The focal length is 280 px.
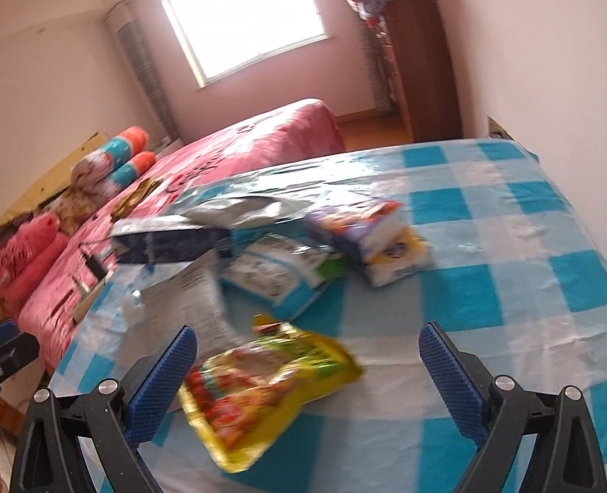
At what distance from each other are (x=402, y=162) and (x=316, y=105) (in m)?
1.325

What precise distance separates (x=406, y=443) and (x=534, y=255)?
0.555 ft

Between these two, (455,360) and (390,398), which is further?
(390,398)

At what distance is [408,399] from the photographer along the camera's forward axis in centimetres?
13.3

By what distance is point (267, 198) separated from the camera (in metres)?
0.273

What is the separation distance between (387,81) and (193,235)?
244.2 centimetres

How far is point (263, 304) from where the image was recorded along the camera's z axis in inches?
8.95

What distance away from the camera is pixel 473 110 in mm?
1017

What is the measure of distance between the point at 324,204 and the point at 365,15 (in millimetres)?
1666

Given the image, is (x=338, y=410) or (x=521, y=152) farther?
(x=521, y=152)

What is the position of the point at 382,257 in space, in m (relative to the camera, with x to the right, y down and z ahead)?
(0.059, 0.008, 0.204)

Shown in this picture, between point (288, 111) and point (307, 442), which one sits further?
point (288, 111)

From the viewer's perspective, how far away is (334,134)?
5.191 feet

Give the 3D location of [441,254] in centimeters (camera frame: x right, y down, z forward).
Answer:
(11.0, 0.6, 20.3)

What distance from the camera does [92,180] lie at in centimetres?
161.9

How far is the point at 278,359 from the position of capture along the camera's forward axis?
15.2 centimetres

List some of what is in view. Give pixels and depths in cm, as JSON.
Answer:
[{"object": "wipes pack", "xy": [272, 276], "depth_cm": 20.3}, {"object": "yellow-red snack wrapper", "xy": [263, 379], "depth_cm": 14.1}, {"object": "dark carton", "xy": [168, 244], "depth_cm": 25.6}]

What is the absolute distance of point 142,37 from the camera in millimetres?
2055
